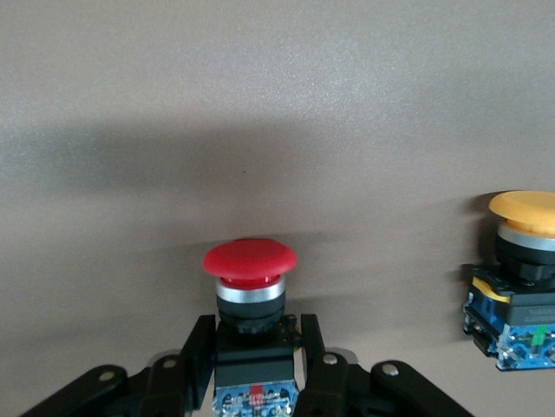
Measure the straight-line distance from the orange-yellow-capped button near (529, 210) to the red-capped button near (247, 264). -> About 114 mm
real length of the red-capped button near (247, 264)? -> About 37 mm
